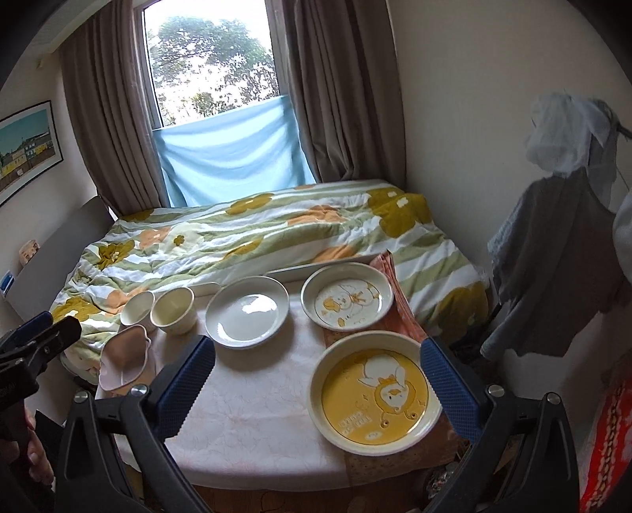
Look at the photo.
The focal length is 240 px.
which farther pixel 222,410 vs pixel 477,172: Pixel 477,172.
pixel 232,349 distance from lens: 417 mm.
pixel 285,405 z-depth: 327 mm.
